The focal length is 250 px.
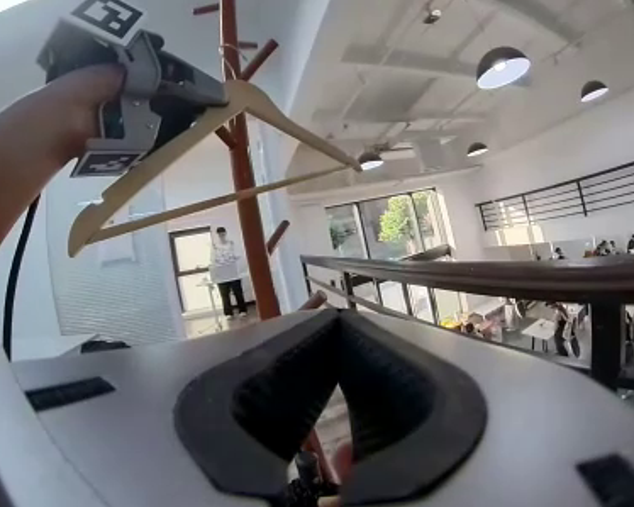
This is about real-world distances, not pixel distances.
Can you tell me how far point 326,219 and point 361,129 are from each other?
2154 millimetres

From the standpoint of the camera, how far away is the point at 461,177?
6.089 m

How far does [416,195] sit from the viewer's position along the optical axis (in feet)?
20.699

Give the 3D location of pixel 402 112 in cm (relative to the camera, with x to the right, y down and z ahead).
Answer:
(183.9, -295.6, 469.8)

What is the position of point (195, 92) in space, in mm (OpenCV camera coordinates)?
(-131, -159, 219)

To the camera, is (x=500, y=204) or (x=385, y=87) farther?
(x=500, y=204)

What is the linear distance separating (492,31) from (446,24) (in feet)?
3.088

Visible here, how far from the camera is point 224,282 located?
4.519m

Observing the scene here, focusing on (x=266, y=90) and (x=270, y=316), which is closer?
(x=270, y=316)

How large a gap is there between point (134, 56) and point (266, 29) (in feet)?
9.465

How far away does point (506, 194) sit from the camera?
209.55 inches

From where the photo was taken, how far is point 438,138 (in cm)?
451.9

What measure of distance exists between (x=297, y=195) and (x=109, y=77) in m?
5.229

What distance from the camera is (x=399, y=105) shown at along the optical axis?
441.2 centimetres

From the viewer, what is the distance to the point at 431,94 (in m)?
4.047

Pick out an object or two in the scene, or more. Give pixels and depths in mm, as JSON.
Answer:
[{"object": "coat rack", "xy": [241, 144], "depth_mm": 355}]

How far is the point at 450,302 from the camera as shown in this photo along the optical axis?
255.17 inches
